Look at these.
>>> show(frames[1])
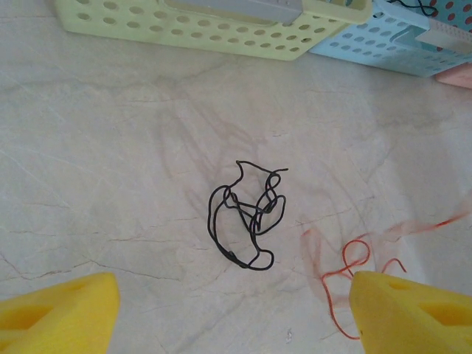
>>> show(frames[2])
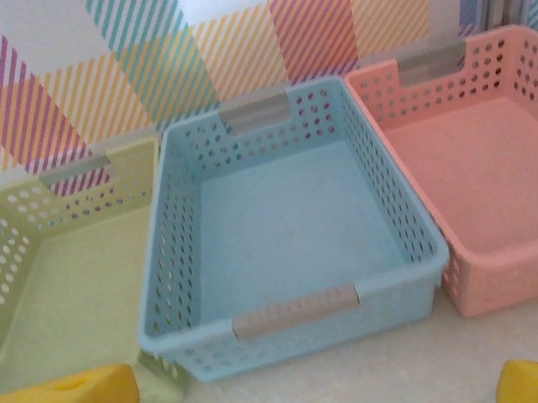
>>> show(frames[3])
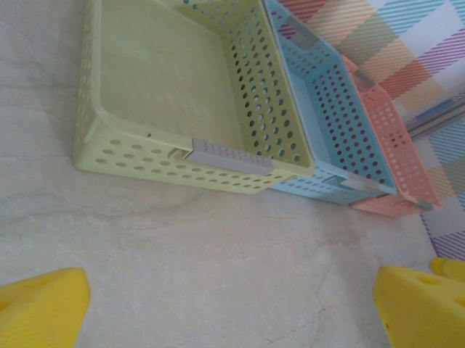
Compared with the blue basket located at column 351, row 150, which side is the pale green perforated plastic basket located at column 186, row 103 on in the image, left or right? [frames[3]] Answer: Left
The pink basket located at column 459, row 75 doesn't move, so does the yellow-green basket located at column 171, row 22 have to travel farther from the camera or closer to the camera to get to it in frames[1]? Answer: Farther
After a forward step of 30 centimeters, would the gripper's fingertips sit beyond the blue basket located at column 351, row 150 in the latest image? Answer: No
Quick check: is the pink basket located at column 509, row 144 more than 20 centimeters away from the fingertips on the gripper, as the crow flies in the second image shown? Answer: Yes
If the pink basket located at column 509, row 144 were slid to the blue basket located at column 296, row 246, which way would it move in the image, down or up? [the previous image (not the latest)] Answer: Down
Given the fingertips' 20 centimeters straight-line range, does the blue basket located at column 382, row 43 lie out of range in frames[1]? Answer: Yes
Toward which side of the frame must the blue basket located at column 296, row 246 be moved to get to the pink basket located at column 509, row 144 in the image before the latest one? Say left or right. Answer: Right
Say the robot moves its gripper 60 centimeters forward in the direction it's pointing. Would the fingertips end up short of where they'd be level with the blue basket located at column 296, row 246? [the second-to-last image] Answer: No
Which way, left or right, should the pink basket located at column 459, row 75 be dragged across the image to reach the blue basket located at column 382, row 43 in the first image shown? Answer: Left
